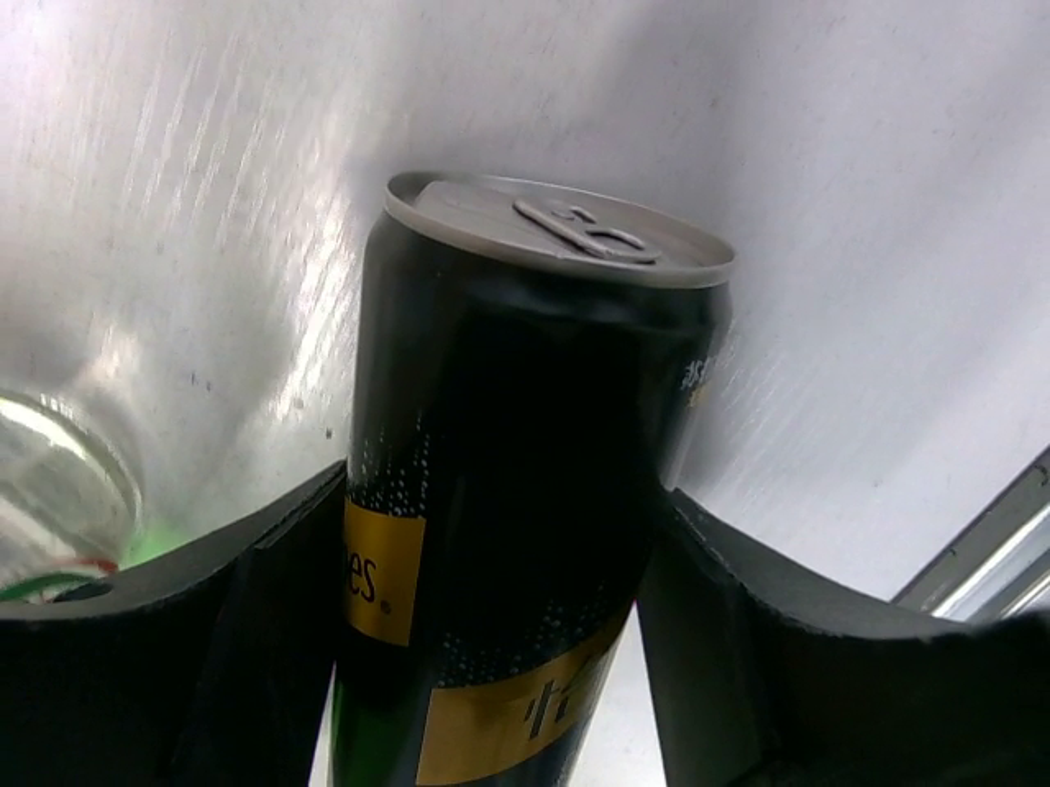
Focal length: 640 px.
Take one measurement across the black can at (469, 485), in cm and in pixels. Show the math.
Physical size: about 5.1 cm
Edge pixels: (348, 476), (662, 500)
Apparent size = sqrt((662 - 348)^2 + (500 - 476)^2) = 315 px
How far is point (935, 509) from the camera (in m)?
0.154
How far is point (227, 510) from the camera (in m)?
0.157
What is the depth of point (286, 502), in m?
0.111
